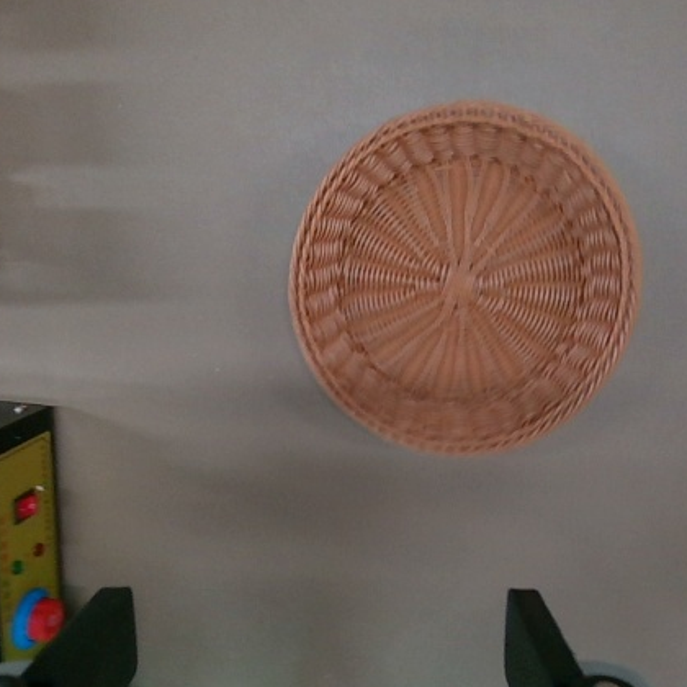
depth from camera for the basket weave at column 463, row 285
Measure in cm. 57.9 centimetres
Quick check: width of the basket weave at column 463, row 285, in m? 0.290 metres
